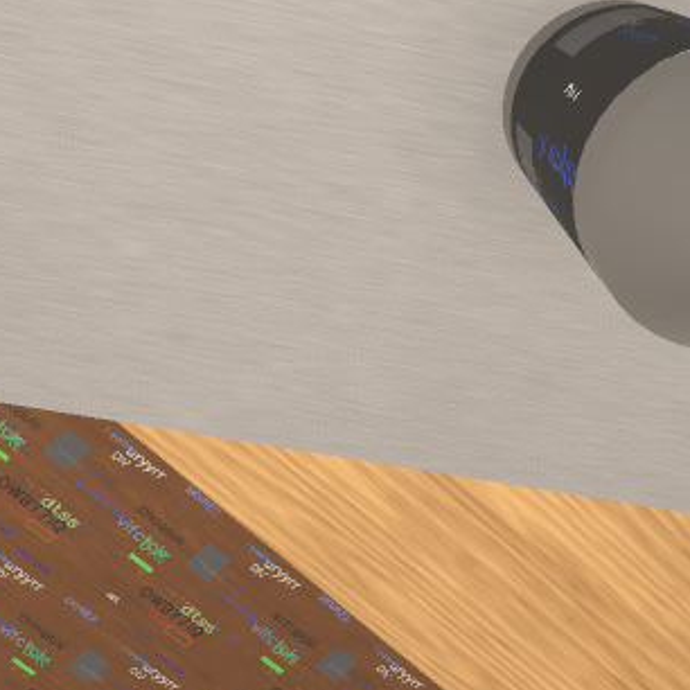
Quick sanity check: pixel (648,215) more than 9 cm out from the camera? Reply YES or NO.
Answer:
YES
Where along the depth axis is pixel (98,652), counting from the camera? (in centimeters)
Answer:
Approximately 152.7 cm
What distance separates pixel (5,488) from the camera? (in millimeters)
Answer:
Approximately 1404 mm
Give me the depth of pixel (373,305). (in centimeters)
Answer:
Approximately 32.9 cm
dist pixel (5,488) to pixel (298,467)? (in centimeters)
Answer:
Approximately 115.4 cm
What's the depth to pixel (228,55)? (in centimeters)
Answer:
Approximately 29.4 cm
